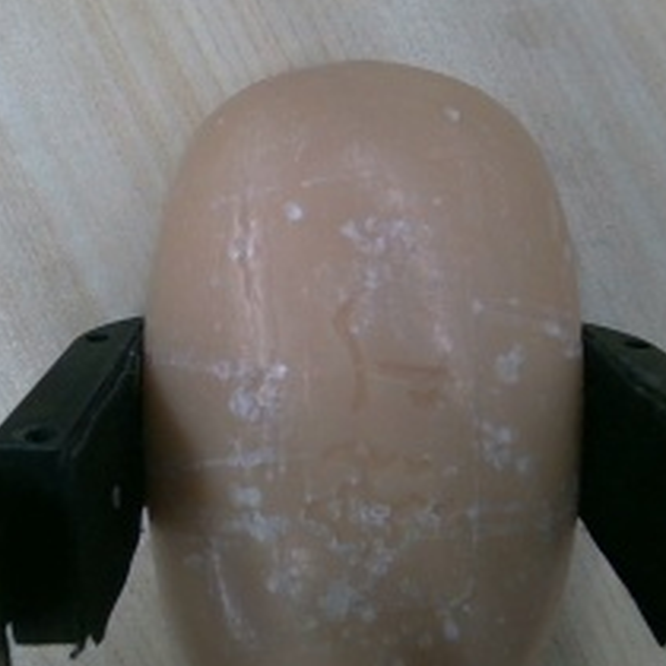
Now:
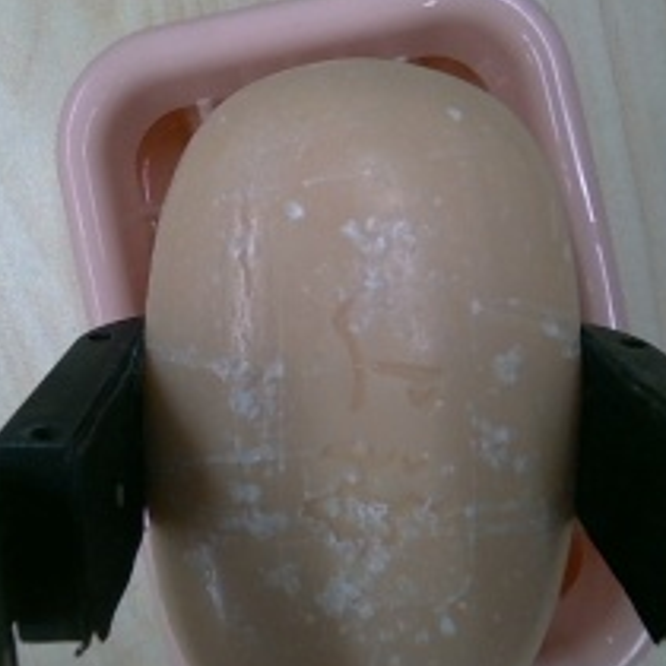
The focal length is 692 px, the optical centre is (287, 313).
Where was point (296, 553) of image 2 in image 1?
moved
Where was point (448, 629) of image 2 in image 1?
moved
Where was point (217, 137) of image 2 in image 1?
moved
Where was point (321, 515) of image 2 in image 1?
moved
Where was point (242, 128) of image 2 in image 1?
moved
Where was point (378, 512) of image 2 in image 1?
moved
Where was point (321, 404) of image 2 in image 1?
moved
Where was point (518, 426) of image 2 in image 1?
moved
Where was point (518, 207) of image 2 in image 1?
moved
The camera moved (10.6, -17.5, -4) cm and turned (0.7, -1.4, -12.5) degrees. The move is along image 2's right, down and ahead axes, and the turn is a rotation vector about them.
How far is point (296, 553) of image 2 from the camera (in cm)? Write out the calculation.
Match in image 1: it moved, so can't triangulate
Depth ~ 7.0 cm
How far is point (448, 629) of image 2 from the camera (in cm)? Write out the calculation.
Match in image 1: it moved, so can't triangulate
Depth ~ 7.1 cm
